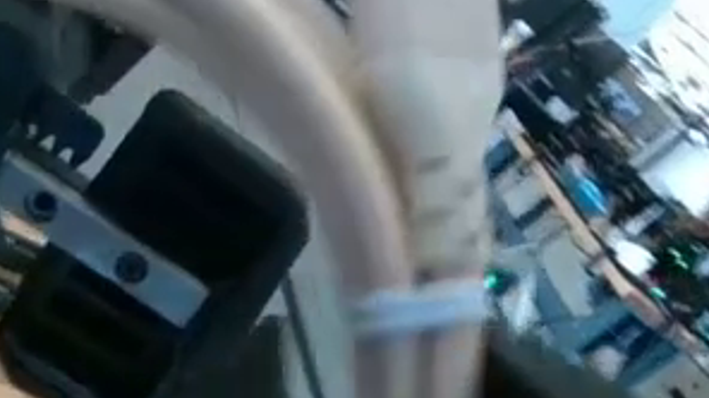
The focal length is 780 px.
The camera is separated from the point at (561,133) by 170 in.
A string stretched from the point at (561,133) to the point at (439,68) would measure 172 in.
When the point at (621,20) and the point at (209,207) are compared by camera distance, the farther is the point at (621,20).
